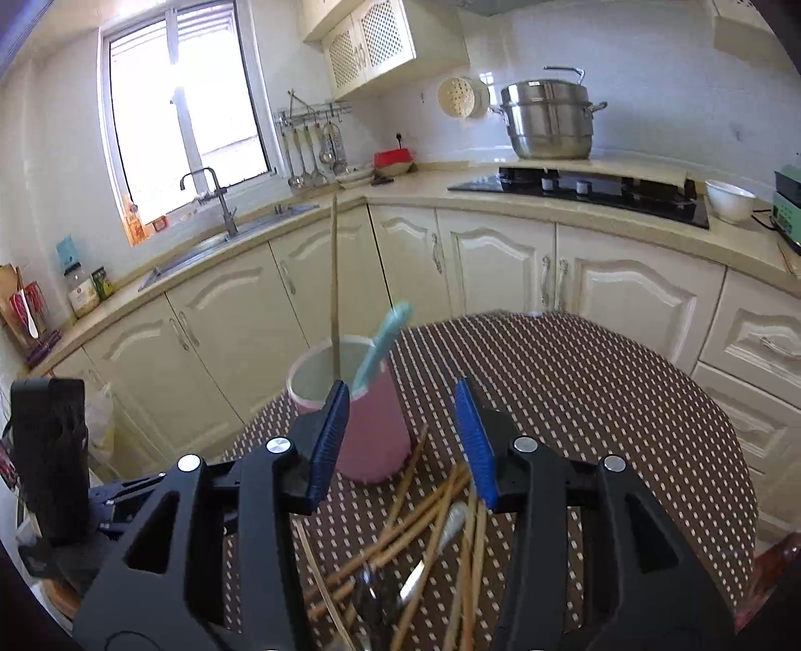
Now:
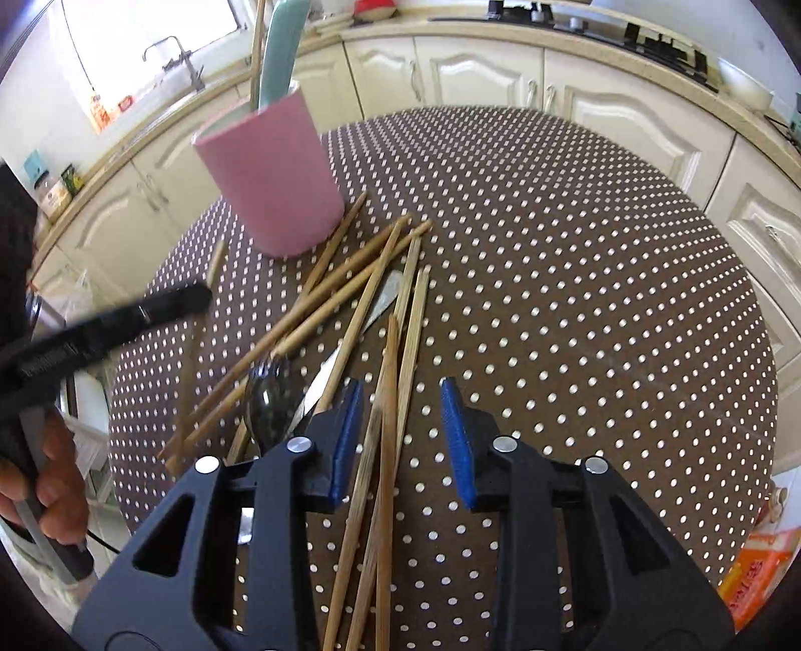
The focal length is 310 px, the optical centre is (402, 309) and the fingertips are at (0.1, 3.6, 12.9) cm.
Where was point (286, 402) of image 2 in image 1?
[385, 594]
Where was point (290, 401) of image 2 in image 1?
[388, 593]
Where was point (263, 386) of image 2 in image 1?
[368, 585]
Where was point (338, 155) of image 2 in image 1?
[396, 383]
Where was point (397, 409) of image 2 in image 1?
[471, 594]
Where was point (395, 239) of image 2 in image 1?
[456, 478]
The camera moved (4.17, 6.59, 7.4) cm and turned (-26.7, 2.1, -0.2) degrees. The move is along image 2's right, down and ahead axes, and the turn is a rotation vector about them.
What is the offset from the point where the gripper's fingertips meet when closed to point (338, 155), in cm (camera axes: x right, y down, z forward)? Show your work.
In image 1: (396, 383)
Lens distortion: too large to triangulate
Depth ≈ 28.0 cm
Right of the camera ≈ -6.4 cm
Down from the camera ≈ -15.5 cm
From the fingertips = (right, down, depth) - fingertips = (-6.4, -15.5, 28.0) - (0.1, 3.6, 12.9) = (-6.5, -19.1, 15.1) cm
Between the fingers? no
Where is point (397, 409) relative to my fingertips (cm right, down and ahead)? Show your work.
In image 1: (471, 594)
Lens distortion: too large to triangulate
Depth ≈ 13.7 cm
Right of the camera ≈ -0.2 cm
Down from the camera ≈ 4.6 cm
From the fingertips = (right, down, depth) - fingertips = (-0.2, 4.6, 13.7) - (0.1, 3.6, 12.9) = (-0.3, 1.0, 0.8) cm
Between the fingers? maybe
